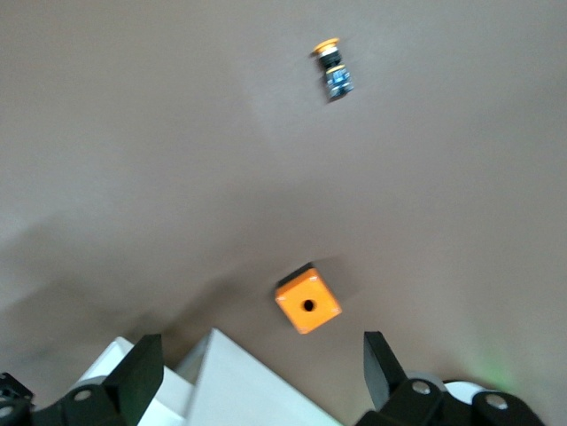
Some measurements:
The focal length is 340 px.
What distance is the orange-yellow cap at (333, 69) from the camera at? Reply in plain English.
The orange-yellow cap at (333, 69) is at a depth of 48.7 centimetres.
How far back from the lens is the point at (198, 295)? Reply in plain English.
From the viewpoint of this photo, the point at (198, 295) is 59.9 centimetres away.
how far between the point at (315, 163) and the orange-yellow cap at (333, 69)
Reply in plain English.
The 3D distance between the point at (315, 163) and the orange-yellow cap at (333, 69) comes to 14.2 centimetres.
